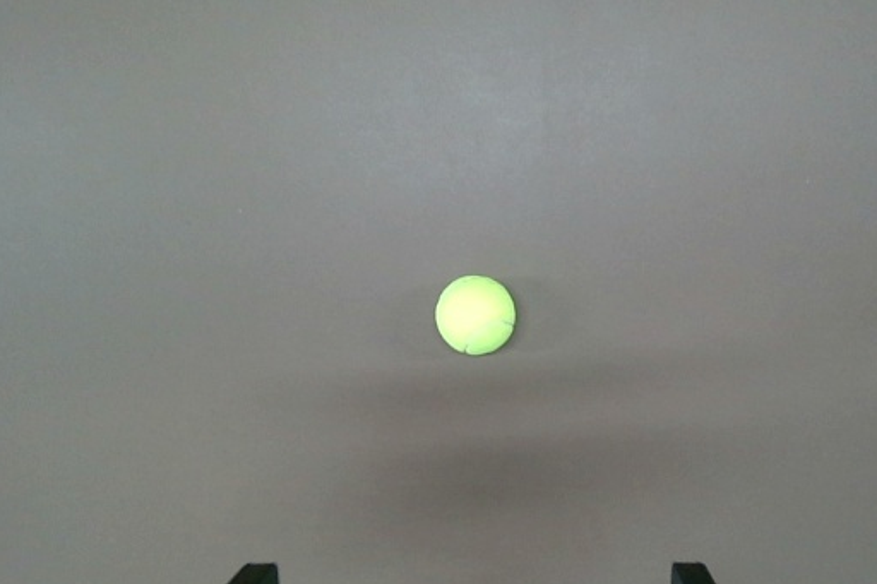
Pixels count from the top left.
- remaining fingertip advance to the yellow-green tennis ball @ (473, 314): 38.1 centimeters
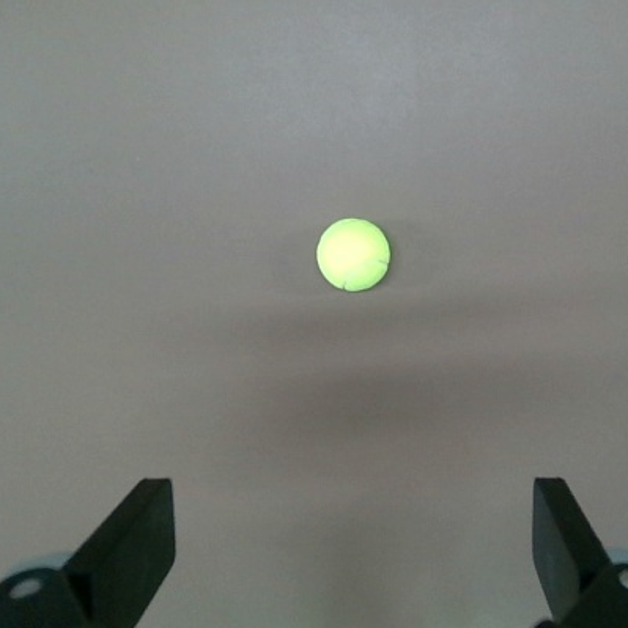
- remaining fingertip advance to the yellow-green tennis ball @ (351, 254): 38.2 centimeters
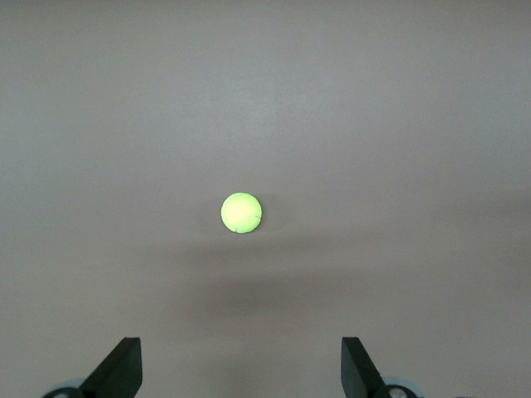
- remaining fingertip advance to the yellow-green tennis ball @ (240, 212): 38.2 centimeters
